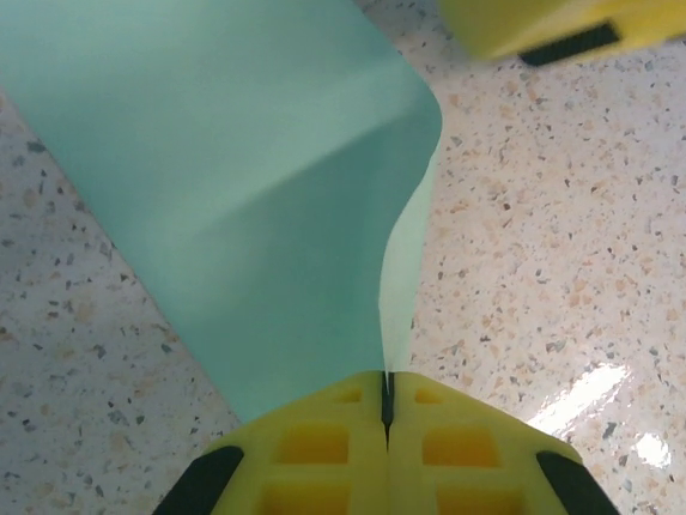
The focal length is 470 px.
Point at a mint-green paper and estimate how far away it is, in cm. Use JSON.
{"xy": [246, 137], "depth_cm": 14.0}
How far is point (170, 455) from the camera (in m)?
0.12
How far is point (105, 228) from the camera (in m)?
0.13
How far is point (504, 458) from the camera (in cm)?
6.2
